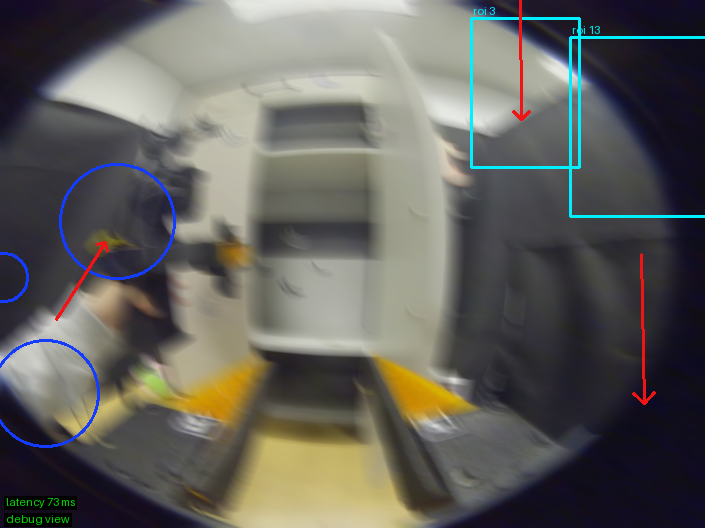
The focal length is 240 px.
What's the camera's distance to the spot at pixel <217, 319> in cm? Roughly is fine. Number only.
40
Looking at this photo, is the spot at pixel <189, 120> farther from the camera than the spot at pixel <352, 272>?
No.
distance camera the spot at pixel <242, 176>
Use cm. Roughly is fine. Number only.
39
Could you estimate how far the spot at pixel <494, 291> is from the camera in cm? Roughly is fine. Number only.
96
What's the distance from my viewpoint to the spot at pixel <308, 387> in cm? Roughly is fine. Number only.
60
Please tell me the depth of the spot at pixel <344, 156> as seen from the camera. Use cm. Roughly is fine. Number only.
44
